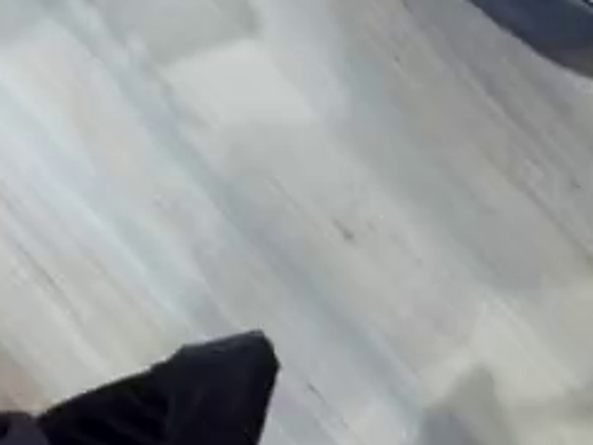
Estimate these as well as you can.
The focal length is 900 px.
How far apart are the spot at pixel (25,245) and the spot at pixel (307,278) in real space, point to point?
148 millimeters.
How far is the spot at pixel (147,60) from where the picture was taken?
483 millimeters.
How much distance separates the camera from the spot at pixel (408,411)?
424 millimeters.
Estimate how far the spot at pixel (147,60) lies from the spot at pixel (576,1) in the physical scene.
218 millimeters.
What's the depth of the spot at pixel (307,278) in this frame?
446 millimeters.
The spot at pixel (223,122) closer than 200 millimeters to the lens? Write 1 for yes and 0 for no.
0
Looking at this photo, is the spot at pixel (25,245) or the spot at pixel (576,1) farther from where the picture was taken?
The spot at pixel (25,245).
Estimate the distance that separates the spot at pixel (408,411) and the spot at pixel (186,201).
152 millimeters.
